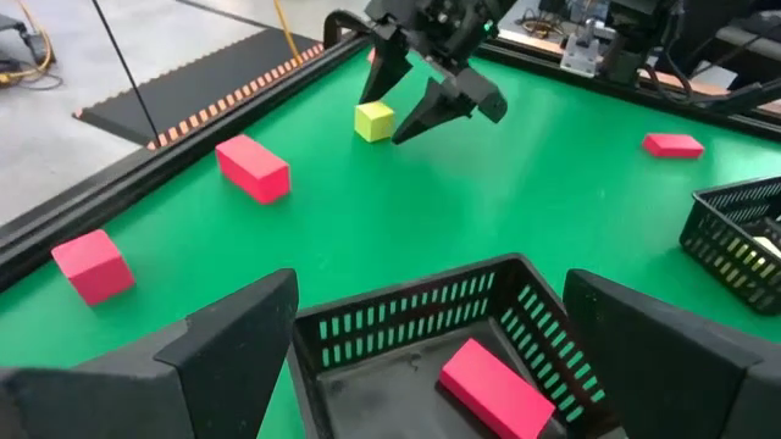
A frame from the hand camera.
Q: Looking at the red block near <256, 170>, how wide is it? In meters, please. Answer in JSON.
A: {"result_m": 0.039}
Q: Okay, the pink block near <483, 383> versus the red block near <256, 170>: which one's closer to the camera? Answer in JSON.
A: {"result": "pink block"}
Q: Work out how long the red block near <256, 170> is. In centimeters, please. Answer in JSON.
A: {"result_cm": 7.1}
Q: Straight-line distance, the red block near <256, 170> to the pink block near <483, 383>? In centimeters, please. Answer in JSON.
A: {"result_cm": 23.5}
